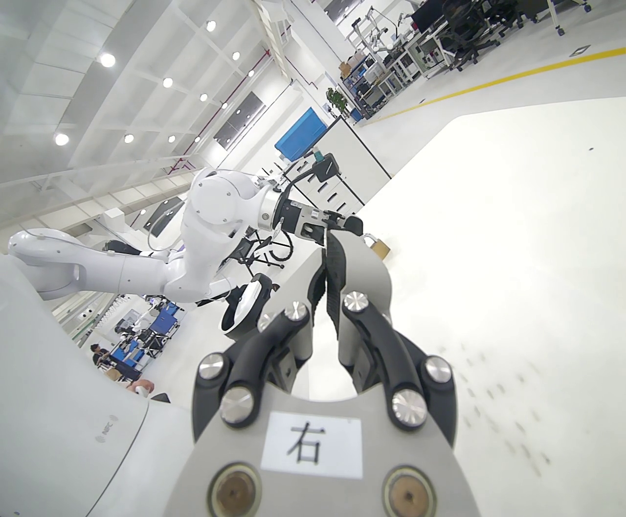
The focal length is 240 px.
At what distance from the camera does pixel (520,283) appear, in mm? Around 219 millimetres.
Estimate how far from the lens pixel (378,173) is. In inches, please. Around 88.4 inches.
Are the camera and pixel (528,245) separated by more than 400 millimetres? No.
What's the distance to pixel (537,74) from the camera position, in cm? Around 174.3 centimetres.
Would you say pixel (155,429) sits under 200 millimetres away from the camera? No.
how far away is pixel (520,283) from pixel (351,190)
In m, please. Around 2.128 metres.
